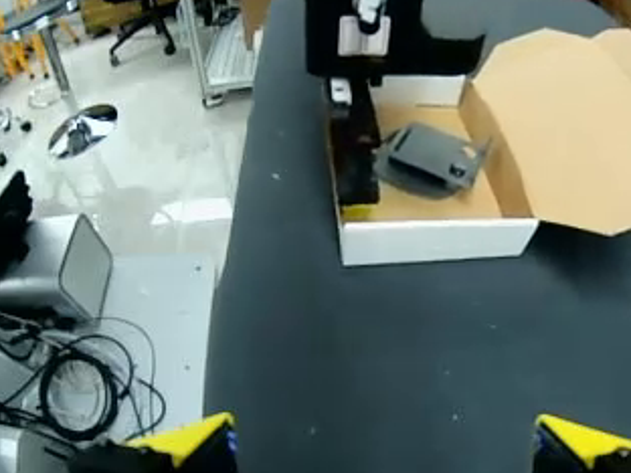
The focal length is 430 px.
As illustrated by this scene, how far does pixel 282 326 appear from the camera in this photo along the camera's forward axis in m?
0.283

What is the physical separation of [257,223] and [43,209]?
1558mm

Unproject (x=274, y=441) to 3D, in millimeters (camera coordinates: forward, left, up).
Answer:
(237, 28, -124)

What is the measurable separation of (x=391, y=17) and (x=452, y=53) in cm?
4.9

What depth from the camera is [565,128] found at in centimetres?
28.7

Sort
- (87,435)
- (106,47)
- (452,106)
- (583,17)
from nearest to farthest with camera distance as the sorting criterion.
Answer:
1. (452,106)
2. (583,17)
3. (87,435)
4. (106,47)

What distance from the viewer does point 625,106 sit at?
0.267 meters

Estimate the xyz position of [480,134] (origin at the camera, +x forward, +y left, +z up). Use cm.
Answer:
(36.0, -14.8, 9.6)

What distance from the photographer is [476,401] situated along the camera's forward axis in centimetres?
24.1

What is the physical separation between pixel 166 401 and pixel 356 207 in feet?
2.618

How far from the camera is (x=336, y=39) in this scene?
0.713 ft

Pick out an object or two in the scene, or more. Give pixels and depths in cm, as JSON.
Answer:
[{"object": "phone stand", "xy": [433, 158], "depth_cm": 33.6}, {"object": "lid", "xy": [595, 130], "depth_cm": 27.2}, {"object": "box", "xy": [433, 231], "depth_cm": 28.1}]

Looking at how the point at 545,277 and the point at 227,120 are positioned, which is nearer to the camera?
the point at 545,277

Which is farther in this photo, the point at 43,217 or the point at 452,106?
the point at 43,217

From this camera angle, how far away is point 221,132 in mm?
1607

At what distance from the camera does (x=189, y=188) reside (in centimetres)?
142.3

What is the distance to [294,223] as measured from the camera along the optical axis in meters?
0.337

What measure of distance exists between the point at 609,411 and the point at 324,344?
0.207 metres
